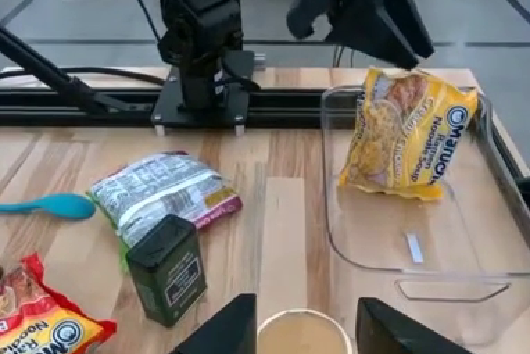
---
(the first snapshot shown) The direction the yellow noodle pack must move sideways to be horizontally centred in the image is left.
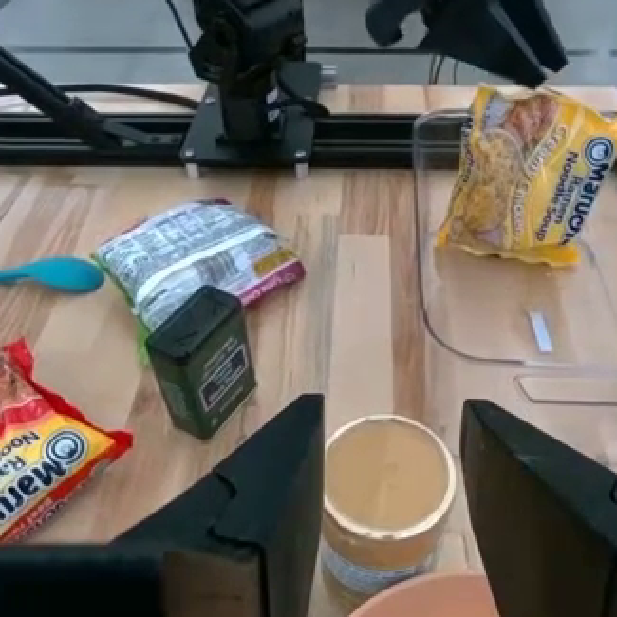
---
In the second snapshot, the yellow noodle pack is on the right.
